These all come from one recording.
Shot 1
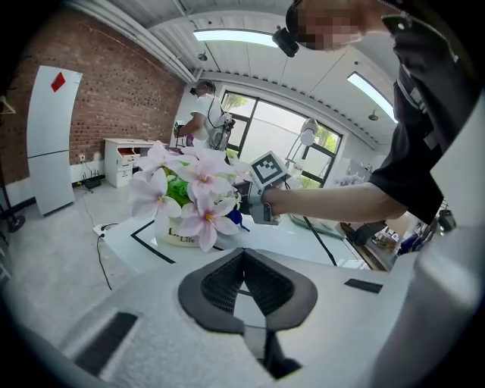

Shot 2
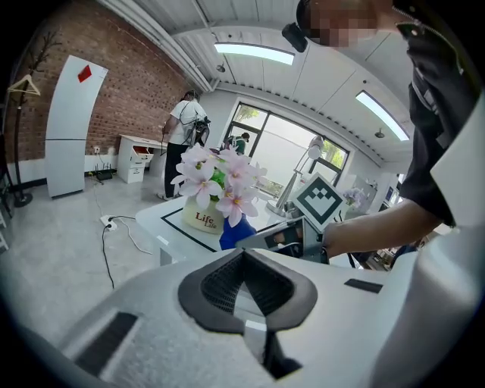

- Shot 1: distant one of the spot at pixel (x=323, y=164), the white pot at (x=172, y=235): spot at pixel (x=323, y=164)
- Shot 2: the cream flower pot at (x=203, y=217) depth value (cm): 24.2
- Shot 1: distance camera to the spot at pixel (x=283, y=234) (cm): 36.9
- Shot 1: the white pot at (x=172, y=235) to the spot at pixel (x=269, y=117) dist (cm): 329.6
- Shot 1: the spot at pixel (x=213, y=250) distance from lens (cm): 22.7
